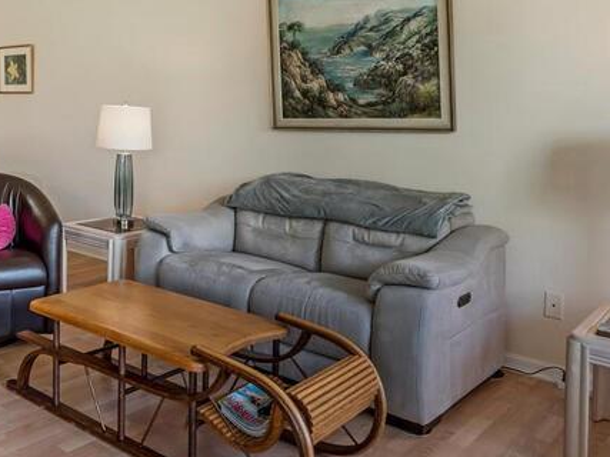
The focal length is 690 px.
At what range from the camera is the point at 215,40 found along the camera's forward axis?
14.2ft

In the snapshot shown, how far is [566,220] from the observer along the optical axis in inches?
138

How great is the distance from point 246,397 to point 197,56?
2670 millimetres

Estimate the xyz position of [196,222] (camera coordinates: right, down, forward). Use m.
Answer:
(-0.60, -0.04, 3.70)

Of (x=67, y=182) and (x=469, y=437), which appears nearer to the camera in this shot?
(x=469, y=437)

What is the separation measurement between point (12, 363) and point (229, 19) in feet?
7.96

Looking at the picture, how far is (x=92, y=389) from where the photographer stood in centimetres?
291

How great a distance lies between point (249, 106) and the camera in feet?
14.0

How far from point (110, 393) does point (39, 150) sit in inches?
123

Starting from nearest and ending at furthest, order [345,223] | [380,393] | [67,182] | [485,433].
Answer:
[380,393]
[485,433]
[345,223]
[67,182]

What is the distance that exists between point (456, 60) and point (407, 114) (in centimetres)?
36

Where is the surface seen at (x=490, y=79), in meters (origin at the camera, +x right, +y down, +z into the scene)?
(0.86, -0.74, 3.55)

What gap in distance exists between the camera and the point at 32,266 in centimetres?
337

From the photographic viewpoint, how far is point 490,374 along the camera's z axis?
3521 mm

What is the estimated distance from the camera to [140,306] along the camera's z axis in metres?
2.80

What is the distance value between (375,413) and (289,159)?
6.26 feet

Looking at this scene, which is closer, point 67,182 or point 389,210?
point 389,210

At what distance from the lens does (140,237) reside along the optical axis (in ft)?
12.1

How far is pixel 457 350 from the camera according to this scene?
309 centimetres

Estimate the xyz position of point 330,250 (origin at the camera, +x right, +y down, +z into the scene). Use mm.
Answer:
(97, 94, 3615)

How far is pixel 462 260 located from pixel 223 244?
4.33 feet

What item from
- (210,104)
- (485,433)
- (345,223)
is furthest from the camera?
(210,104)

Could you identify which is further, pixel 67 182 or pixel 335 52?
pixel 67 182
